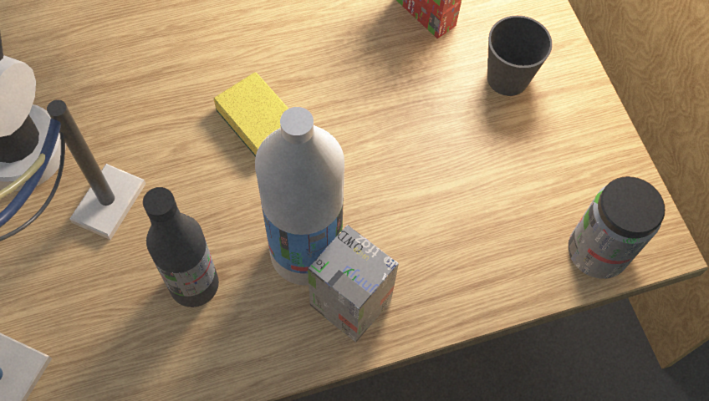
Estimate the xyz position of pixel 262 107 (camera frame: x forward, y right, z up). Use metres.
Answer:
(1.086, -0.120, 0.121)

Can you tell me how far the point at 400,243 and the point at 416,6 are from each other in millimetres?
349

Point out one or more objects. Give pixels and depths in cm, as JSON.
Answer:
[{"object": "bottle", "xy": [179, 251], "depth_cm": 86.1}, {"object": "jar", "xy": [616, 226], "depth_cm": 90.9}]

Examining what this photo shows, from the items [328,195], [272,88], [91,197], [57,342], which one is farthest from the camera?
[272,88]

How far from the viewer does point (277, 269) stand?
1.010 meters

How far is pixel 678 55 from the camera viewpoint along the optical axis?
134.9 centimetres

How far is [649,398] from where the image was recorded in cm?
167.1

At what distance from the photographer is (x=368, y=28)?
3.877 ft

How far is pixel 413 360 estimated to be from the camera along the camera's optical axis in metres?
0.990

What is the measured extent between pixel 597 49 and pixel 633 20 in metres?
0.156

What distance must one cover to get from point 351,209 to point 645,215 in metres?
0.353

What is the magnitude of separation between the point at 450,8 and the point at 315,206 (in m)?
0.442

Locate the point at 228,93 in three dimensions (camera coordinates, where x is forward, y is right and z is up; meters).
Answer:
(1.094, -0.164, 0.140)

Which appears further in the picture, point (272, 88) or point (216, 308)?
point (272, 88)

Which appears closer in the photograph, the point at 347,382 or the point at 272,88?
the point at 347,382

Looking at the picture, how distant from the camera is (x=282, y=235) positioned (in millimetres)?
888

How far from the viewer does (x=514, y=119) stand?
1.123 m

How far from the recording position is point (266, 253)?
1.030 meters
